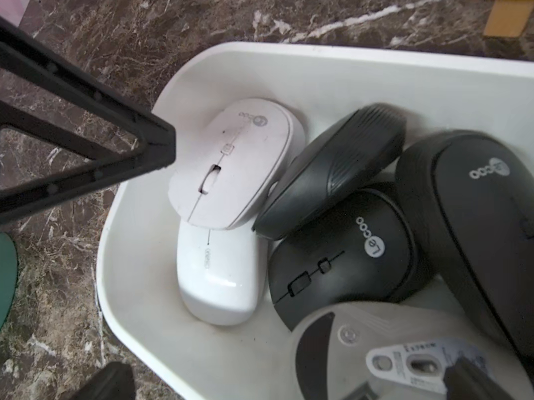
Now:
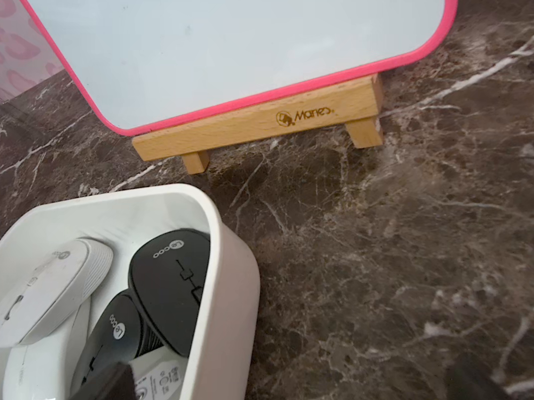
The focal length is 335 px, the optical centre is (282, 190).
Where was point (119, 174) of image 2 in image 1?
[327, 9]
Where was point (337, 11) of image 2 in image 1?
out of view
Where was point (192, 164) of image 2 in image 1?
[506, 20]
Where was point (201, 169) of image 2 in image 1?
[516, 31]
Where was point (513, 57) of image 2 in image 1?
out of view
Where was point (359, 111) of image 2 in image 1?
out of view
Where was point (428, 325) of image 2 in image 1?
out of view
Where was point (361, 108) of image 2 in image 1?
out of view
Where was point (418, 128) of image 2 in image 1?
out of view
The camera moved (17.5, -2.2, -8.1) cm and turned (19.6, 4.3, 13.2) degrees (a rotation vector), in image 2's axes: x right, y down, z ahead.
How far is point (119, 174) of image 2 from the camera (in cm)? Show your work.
Match in image 1: (327, 9)
Lens distortion: small, but non-square pixels can throw off triangulation
Estimated depth ≈ 37.0 cm
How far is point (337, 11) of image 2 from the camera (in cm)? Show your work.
Match in image 1: out of view, so can't triangulate
Estimated depth ≈ 18.1 cm
